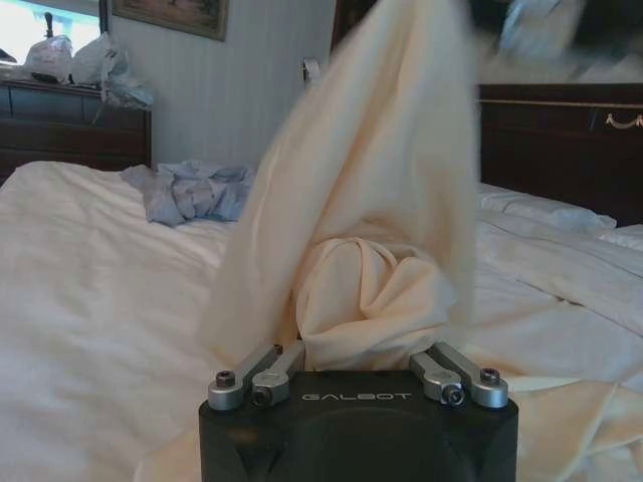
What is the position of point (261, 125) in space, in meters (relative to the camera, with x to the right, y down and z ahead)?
(-0.551, -1.076, 3.517)

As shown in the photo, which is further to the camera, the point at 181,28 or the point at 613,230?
the point at 181,28

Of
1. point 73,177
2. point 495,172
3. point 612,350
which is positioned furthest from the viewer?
point 495,172

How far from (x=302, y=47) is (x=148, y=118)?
1575mm

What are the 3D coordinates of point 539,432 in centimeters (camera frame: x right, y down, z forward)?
(22.1, 19.2, 40.4)

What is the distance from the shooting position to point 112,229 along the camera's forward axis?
825 millimetres

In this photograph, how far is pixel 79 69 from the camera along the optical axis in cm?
247.5

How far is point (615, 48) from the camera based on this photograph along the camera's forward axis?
5.428ft

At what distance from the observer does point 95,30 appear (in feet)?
8.86

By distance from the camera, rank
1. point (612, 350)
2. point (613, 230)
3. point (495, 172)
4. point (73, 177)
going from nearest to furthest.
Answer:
point (612, 350), point (73, 177), point (613, 230), point (495, 172)

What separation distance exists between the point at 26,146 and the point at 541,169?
289.6 centimetres

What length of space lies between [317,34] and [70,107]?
2124 millimetres

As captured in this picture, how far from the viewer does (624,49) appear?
1.63 meters

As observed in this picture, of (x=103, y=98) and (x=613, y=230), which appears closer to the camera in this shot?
(x=613, y=230)

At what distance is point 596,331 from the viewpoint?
0.68m

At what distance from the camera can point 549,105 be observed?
1854 millimetres

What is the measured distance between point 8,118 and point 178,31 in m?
1.34

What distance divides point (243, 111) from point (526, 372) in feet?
10.88

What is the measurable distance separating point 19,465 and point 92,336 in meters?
0.17

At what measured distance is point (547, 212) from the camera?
1.57 m

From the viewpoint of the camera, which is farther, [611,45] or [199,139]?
[199,139]

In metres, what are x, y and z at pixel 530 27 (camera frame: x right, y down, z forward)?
(1.035, -1.092, 1.962)

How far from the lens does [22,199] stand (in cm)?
93.0
